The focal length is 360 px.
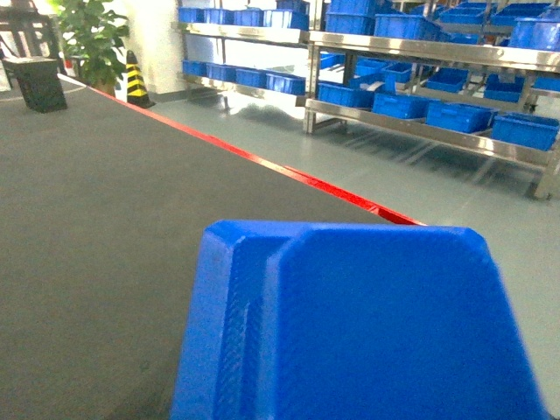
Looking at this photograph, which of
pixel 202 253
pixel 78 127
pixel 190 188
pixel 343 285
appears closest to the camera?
pixel 343 285

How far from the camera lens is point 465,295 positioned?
78 mm

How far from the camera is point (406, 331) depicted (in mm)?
74

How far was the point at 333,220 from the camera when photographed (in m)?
0.532

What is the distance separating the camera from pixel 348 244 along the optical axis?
0.240 feet

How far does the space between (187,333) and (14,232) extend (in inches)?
20.98

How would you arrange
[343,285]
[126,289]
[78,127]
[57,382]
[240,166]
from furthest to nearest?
[78,127], [240,166], [126,289], [57,382], [343,285]

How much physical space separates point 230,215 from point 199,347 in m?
0.474

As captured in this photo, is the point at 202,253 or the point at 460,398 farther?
the point at 202,253

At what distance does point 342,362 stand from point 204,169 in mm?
681

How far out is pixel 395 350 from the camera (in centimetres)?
7.2

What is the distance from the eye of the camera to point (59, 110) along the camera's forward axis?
1.038 meters

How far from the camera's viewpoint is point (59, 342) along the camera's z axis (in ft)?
1.099

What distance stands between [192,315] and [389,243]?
2.10 inches

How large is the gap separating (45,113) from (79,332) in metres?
0.922

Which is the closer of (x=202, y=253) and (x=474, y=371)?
(x=474, y=371)

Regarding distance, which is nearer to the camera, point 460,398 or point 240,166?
point 460,398

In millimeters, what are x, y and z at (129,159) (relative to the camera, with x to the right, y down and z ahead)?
(-335, -127, 745)

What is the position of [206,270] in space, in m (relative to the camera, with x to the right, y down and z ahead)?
(-0.021, 0.013, 0.091)

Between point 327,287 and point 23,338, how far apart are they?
0.387 metres

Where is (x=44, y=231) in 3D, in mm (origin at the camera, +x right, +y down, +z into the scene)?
(-345, 17, 499)

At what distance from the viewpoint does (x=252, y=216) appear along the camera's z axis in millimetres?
551

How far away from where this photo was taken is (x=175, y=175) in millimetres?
681
